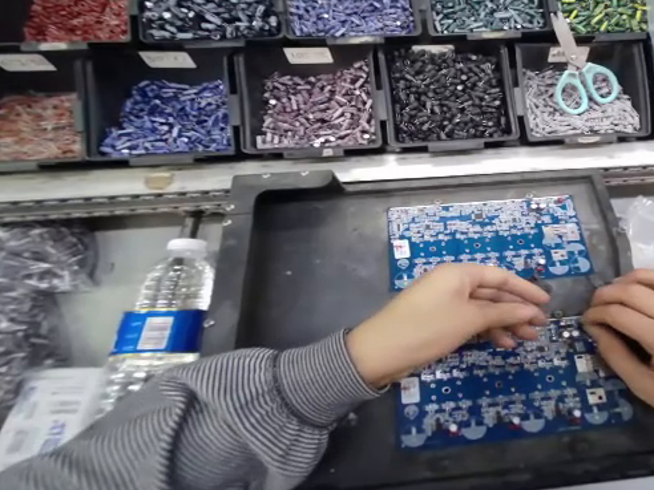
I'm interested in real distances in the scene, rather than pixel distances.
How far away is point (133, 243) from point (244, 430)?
0.39 meters

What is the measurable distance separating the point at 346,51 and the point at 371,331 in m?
0.35

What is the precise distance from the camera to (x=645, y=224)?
1.211 ft

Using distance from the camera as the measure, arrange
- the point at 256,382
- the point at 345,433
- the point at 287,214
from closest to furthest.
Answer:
the point at 256,382 < the point at 345,433 < the point at 287,214

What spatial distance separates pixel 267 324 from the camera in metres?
0.36

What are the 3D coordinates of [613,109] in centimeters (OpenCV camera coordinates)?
(26.3, -16.9, 32.4)

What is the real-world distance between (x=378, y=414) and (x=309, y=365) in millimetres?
120

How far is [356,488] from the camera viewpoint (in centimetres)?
29.9

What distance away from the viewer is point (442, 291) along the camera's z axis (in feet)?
0.80

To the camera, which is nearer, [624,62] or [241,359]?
[241,359]

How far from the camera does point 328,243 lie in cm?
37.3

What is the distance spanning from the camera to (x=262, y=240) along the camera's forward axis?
1.293 feet

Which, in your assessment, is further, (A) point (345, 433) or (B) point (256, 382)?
(A) point (345, 433)

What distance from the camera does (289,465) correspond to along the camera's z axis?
9.04 inches

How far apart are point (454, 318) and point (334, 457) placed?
0.537 feet

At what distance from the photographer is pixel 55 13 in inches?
18.81

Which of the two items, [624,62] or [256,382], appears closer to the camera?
[256,382]

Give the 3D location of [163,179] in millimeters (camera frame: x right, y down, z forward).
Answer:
(-134, -80, 440)

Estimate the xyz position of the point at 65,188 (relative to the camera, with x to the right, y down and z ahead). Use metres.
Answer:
(-0.213, -0.070, 0.468)

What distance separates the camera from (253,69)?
424 millimetres

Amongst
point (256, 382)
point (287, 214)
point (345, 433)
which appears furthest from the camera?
point (287, 214)

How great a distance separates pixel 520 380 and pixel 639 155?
0.28 metres

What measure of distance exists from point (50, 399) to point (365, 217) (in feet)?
1.09
